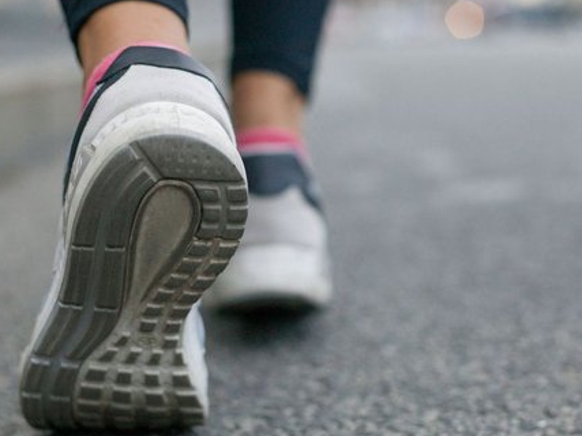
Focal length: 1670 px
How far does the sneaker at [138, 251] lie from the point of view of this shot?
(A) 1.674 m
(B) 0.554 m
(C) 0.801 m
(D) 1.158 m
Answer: (C) 0.801 m
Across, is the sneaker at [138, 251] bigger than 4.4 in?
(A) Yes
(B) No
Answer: (B) No
